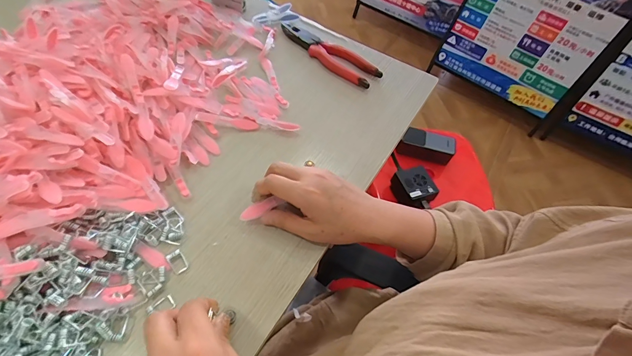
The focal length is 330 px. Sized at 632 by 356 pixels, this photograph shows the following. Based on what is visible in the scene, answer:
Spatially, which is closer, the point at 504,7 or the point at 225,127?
the point at 225,127

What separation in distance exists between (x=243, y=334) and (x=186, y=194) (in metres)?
0.156

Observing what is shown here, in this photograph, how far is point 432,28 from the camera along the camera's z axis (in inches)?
67.39

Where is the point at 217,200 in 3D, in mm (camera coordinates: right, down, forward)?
(-109, 25, 360)

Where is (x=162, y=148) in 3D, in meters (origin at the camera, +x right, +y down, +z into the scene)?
(-0.169, -0.033, 0.359)

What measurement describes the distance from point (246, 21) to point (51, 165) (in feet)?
1.163

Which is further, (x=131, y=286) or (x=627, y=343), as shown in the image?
(x=131, y=286)

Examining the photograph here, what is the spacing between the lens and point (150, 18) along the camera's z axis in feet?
1.598

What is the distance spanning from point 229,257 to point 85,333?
0.426 feet

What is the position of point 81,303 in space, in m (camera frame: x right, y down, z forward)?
(-0.200, 0.106, 0.278)

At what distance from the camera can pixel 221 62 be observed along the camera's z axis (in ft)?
1.482

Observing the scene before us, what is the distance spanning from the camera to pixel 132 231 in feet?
1.022

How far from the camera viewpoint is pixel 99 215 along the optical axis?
0.320m

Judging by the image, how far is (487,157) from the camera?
4.849ft

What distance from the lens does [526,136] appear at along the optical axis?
5.062 feet

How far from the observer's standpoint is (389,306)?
10.84 inches

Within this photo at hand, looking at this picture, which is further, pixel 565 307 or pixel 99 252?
pixel 99 252

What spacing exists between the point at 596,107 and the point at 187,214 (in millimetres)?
1742

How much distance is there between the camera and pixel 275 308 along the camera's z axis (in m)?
0.306

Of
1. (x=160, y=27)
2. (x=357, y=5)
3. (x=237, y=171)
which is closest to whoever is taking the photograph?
(x=237, y=171)

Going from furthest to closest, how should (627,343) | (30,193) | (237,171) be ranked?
(237,171)
(30,193)
(627,343)

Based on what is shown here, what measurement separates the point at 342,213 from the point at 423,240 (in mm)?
92

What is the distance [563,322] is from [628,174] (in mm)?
1807
